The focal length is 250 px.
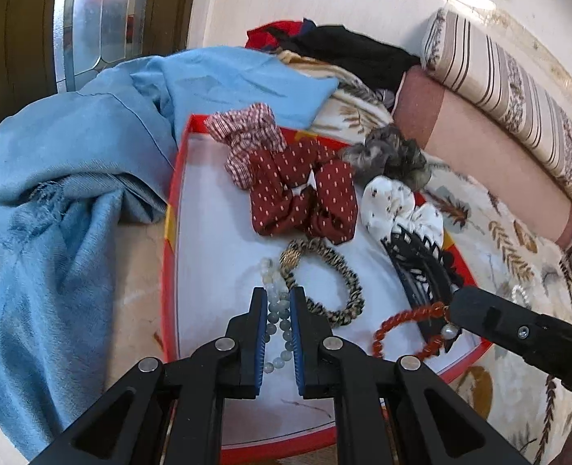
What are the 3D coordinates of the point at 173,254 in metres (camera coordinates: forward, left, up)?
(0.136, 0.065, -0.013)

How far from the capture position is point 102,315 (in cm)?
11.0

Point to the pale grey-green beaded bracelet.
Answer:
(276, 316)

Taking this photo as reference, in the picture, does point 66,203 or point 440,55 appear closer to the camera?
point 66,203

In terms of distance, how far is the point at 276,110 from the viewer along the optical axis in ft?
1.189

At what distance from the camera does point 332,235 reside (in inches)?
6.48

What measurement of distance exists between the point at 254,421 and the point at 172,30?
1152 mm

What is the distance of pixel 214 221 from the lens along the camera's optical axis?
0.173 meters

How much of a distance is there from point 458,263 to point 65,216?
346mm

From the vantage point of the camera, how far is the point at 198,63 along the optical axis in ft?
1.403

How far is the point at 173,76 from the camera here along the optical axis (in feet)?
0.947

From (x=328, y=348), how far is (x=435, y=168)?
0.497 meters

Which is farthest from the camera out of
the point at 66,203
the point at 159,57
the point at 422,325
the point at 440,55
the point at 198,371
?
the point at 440,55

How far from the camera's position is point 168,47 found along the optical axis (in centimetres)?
72.2

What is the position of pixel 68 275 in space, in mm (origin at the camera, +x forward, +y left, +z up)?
(99, 121, -24)

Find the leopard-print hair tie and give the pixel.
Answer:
(321, 283)

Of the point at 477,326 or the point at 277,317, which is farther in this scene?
the point at 277,317

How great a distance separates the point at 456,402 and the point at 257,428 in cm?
10.0

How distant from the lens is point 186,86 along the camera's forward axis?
0.284m
